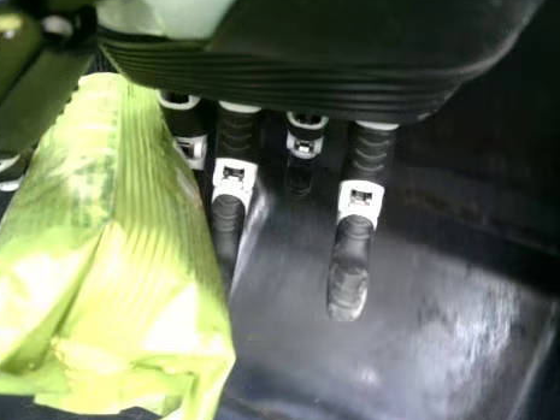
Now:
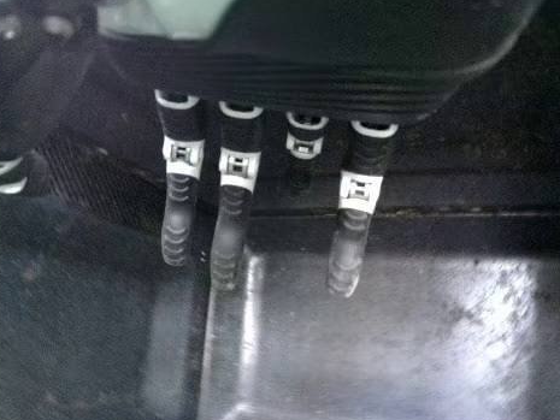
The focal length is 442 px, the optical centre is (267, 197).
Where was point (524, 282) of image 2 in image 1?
[507, 310]
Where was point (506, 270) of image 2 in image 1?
[495, 291]
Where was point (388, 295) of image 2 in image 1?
[376, 273]
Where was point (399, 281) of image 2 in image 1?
[391, 263]
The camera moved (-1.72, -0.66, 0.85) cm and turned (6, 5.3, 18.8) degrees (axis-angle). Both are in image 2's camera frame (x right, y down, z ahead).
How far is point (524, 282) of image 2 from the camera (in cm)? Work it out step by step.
Match in image 1: (507, 310)
Lens distortion: too large to triangulate
Depth ≈ 27.4 cm
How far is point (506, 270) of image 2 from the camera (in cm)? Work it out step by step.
Match in image 1: (495, 291)
Lens distortion: too large to triangulate
Depth ≈ 28.1 cm
